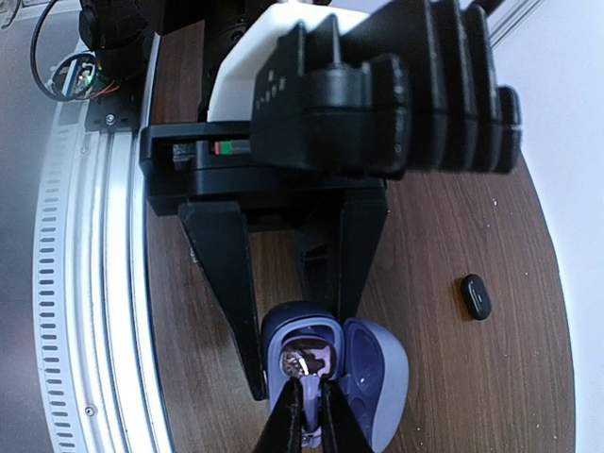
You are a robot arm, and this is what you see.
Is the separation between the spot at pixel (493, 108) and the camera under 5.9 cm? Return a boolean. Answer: True
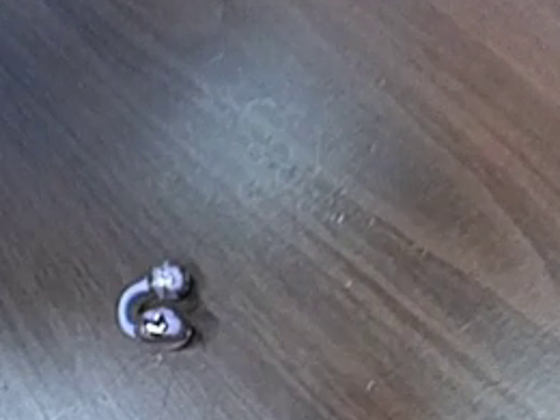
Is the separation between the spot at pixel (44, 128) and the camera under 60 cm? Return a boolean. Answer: True
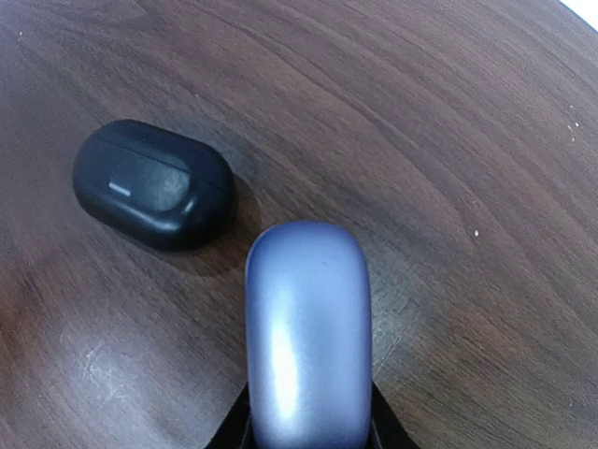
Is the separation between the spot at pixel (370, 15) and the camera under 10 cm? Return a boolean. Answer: False
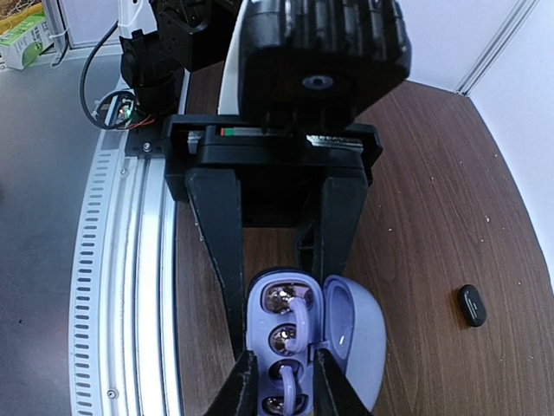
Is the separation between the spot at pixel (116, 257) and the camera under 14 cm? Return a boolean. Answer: False
